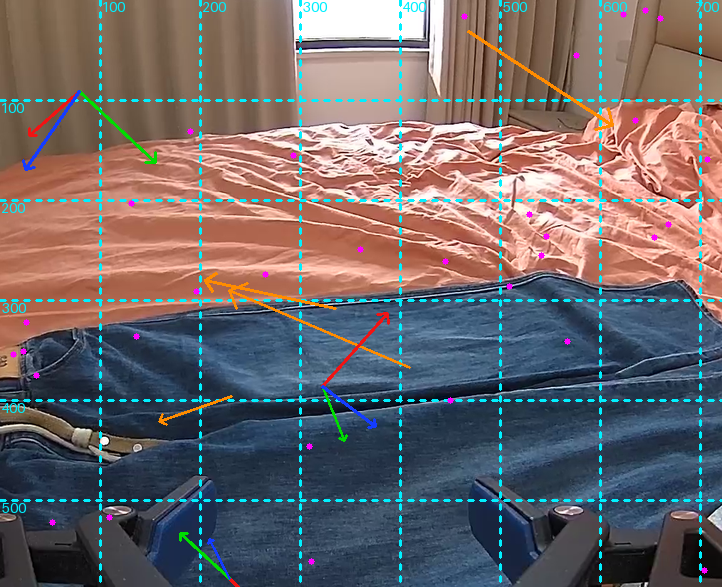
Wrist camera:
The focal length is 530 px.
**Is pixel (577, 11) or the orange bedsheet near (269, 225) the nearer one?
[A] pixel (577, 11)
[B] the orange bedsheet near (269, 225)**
B

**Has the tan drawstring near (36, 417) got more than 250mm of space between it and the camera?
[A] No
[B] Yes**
B

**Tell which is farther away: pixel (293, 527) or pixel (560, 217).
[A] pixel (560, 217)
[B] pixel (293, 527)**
A

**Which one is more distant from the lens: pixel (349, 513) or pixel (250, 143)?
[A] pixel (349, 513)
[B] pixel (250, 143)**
B

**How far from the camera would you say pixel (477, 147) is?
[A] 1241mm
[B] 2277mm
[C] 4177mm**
A

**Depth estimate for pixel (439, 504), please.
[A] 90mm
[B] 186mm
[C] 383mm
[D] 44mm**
C

